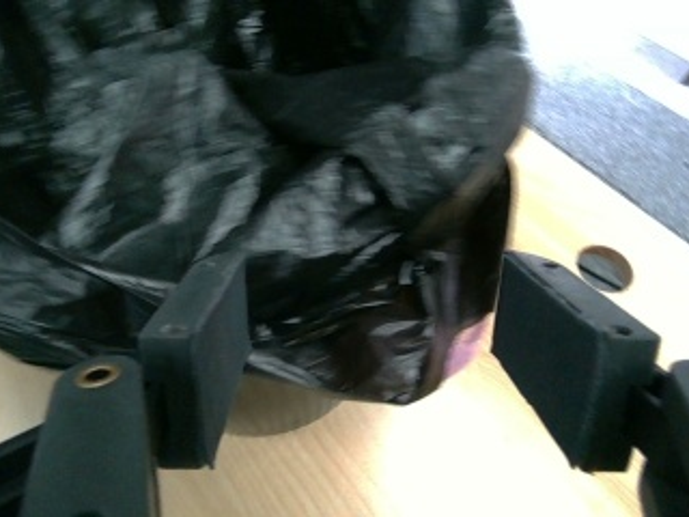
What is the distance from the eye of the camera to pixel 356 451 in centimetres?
34.1

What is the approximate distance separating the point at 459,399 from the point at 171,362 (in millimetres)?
328

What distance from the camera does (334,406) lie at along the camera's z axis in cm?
35.1

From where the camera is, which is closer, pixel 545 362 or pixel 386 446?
pixel 545 362

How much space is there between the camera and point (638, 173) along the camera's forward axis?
52.43 inches

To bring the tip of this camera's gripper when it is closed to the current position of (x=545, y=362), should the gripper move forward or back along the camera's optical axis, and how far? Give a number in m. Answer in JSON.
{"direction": "back", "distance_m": 0.027}

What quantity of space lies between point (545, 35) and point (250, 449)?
70.25 inches

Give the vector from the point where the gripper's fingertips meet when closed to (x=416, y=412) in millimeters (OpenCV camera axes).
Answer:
(49, 110, 243)

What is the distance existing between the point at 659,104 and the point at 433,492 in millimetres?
1615

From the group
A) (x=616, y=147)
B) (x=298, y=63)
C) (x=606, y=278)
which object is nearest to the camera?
(x=298, y=63)

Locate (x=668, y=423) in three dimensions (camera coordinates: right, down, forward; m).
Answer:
(0.045, 0.023, 0.065)

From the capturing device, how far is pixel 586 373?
7.4cm

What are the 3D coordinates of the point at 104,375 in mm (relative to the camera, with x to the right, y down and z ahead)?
(-35, 17, 66)

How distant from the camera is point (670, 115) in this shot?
1.458m

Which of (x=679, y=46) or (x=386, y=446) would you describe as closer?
(x=386, y=446)

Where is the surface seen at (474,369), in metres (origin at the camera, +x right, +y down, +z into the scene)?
(0.103, 0.088, 0.375)

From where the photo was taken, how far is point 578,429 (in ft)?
0.251

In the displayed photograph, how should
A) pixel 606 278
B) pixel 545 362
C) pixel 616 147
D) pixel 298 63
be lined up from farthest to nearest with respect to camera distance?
1. pixel 616 147
2. pixel 606 278
3. pixel 298 63
4. pixel 545 362

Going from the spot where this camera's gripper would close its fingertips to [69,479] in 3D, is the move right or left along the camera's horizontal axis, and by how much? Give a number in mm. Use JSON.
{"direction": "left", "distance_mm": 34}

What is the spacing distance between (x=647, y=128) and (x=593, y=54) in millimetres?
353

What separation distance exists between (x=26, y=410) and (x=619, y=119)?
163.4cm

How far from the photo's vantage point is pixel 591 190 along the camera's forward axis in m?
0.477

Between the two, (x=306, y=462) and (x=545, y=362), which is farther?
(x=306, y=462)

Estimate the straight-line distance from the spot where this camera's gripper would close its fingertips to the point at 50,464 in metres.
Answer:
0.075

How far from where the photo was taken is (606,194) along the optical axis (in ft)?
1.556

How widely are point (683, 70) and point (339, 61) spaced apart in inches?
68.00

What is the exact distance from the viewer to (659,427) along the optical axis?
67 millimetres
